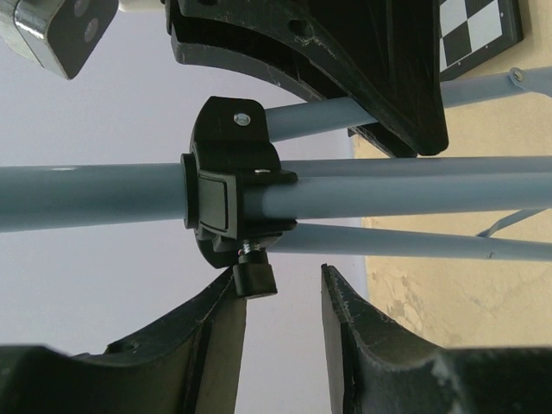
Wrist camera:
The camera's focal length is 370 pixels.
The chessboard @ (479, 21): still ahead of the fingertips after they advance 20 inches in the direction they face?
no

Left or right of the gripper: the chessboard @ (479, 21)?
right

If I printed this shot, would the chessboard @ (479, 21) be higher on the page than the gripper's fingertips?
yes

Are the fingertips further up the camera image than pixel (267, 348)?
yes

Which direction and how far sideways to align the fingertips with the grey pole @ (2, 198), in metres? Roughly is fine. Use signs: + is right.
-0.07

